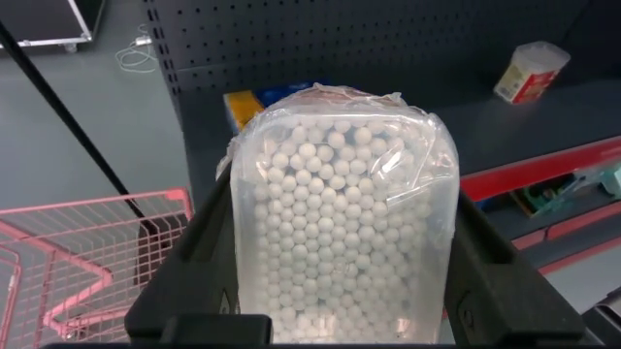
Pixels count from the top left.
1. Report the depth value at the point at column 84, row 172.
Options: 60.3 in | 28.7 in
60.3 in
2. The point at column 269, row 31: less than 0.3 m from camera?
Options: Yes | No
No
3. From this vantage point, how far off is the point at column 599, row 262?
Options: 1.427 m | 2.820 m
1.427 m
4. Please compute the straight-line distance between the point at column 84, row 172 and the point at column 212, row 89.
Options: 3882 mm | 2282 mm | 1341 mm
1341 mm
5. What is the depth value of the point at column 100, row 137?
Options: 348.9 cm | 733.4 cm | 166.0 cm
166.0 cm
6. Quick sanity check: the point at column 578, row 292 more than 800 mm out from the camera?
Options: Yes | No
Yes
